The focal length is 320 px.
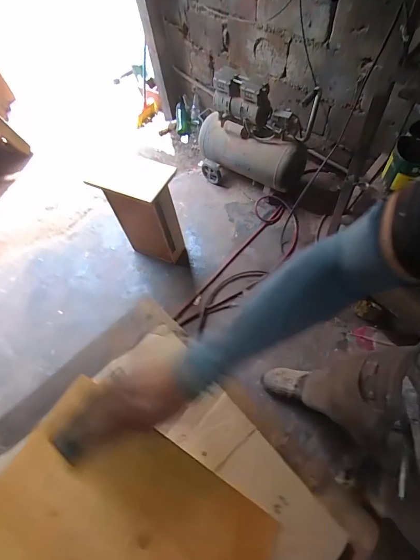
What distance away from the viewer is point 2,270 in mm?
1854

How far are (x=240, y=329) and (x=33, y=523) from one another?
12.75 inches

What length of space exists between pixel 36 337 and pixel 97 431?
1288 millimetres

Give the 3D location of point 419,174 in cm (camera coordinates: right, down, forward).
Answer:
(81.4, -41.0, 114.3)

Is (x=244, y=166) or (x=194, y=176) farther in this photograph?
(x=194, y=176)

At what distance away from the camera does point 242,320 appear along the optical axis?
1.322 feet

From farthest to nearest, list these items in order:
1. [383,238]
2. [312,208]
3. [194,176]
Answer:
[194,176] → [312,208] → [383,238]

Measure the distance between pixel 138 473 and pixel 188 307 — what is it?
45.97 inches

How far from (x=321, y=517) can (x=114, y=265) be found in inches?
55.82

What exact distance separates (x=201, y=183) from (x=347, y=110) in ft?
3.054

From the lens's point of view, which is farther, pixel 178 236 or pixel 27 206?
pixel 27 206

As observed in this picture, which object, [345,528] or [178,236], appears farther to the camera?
[178,236]

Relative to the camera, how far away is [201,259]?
169.4cm

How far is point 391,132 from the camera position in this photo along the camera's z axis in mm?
1436

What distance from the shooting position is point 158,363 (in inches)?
39.26

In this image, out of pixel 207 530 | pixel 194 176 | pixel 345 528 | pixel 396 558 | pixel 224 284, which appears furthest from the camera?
pixel 194 176

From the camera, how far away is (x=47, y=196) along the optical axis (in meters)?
2.293

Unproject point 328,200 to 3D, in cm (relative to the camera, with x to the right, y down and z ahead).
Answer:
(70.9, -47.9, 181.3)

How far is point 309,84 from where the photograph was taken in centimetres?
160.5

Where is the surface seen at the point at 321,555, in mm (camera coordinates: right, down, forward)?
(258, 626, 742)

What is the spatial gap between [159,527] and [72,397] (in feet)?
0.634

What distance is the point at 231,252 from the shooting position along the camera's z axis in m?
1.720

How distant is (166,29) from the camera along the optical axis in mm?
1968
